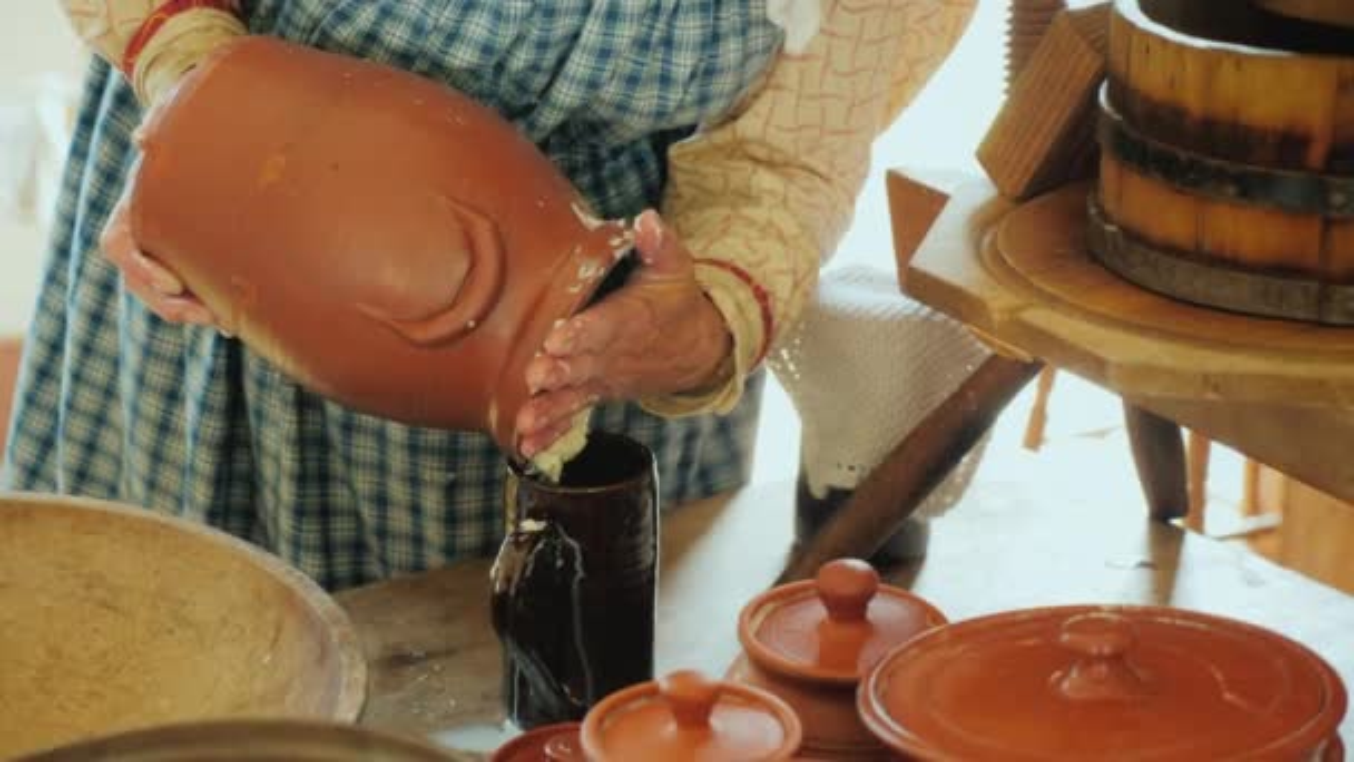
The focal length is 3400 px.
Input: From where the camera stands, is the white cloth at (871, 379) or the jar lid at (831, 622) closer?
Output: It looks like the jar lid is nearer.
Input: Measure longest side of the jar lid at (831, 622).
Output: Somewhere around 12.3 centimetres.
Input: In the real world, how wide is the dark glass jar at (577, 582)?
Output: Just about 10.6 centimetres.
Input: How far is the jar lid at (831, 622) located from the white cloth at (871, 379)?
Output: It's about 43.4 centimetres.
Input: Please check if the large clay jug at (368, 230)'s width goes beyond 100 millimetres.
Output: Yes
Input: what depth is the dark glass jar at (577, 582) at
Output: Around 218.5 centimetres.
